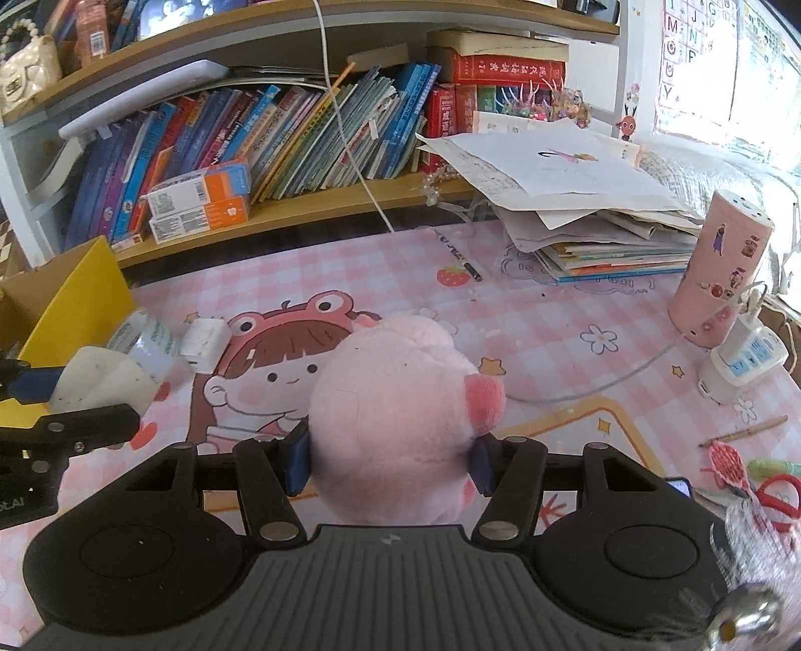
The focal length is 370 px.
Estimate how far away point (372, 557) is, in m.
0.050
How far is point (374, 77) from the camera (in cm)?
43.4
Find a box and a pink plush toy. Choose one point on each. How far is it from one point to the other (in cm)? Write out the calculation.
Box: at (224, 213), depth: about 45.8 cm
Pink plush toy: at (399, 407), depth: about 10.7 cm
Difference in the image plane: about 29.3 cm
Depth difference = 45.8 - 10.7 = 35.1 cm
Total distance = sqrt(difference in the image plane^2 + depth difference^2) = sqrt(29.3^2 + 35.1^2) = 45.7 cm
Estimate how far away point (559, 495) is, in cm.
22.4
